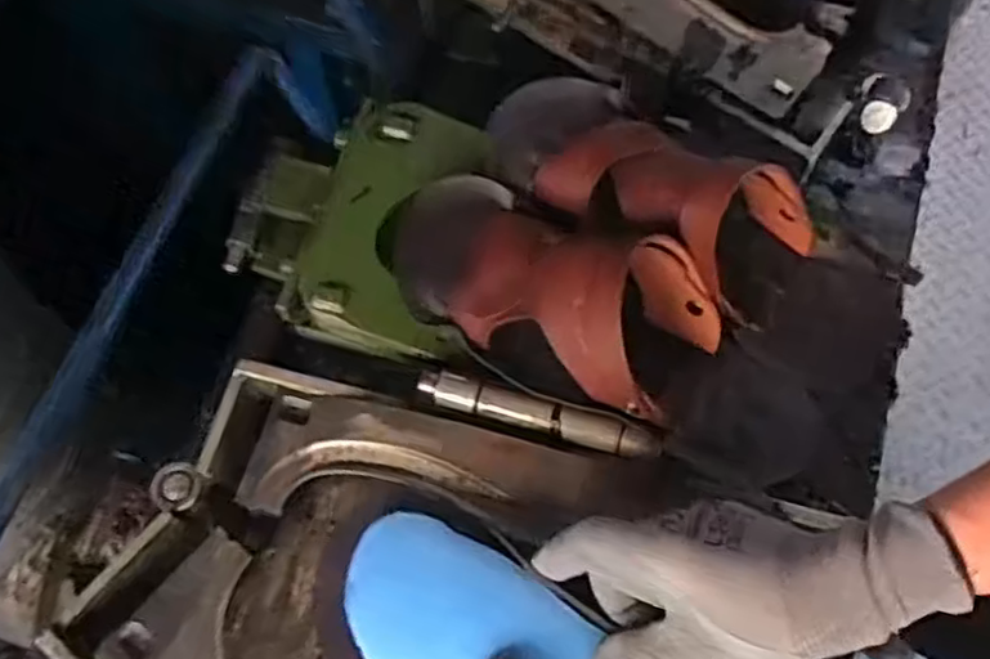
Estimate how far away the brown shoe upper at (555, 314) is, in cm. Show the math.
Edges: (388, 242), (719, 350)
Physical size ~ 20.3 cm
Size in pixels = sqrt((719 - 388)**2 + (350 - 242)**2) = 348 px
Focal length ~ 840 px
Depth = focal length * physical size / size in pixels = 840 * 20.3 / 348 = 49.0 cm
